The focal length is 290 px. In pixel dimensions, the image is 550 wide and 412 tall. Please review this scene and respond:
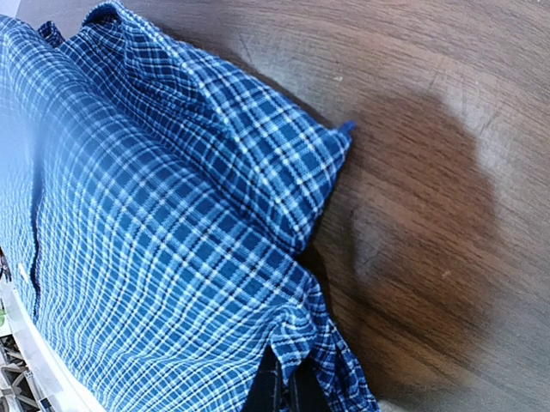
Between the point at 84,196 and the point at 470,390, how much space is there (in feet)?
0.492

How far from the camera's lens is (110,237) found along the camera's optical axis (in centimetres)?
8.7

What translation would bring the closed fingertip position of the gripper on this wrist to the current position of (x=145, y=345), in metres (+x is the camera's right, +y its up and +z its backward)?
(-0.057, -0.004, -0.011)

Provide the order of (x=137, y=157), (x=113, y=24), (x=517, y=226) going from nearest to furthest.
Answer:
(x=517, y=226)
(x=137, y=157)
(x=113, y=24)

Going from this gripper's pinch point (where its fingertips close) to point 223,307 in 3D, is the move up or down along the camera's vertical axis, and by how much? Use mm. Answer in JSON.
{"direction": "up", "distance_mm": 24}

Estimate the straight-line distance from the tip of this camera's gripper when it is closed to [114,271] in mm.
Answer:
69

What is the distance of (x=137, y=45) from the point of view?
9.5 centimetres

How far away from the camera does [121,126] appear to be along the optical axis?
86mm

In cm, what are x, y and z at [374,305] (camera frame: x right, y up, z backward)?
(3.0, -3.2, -8.4)

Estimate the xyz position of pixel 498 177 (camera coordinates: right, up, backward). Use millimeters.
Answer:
(59, 7, -63)

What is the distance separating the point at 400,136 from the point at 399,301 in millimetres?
49

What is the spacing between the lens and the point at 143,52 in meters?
0.094

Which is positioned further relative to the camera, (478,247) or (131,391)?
(131,391)

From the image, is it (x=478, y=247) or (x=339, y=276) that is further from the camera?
(x=339, y=276)

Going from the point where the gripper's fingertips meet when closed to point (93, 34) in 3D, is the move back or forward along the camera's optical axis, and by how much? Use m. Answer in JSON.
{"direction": "forward", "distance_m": 0.022}

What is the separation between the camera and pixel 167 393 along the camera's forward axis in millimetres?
106

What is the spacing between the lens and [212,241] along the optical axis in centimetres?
7.9

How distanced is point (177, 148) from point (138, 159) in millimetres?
17

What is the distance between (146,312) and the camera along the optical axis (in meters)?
0.094

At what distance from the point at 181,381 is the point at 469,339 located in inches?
4.31

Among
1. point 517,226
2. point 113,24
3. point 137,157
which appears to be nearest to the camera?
point 517,226

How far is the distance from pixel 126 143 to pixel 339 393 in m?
0.107

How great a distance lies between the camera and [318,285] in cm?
8.5

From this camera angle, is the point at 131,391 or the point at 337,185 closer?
the point at 337,185

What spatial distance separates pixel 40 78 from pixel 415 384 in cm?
19.5

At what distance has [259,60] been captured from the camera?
93 mm

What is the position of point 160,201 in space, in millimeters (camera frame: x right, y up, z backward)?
(-35, 1, -80)
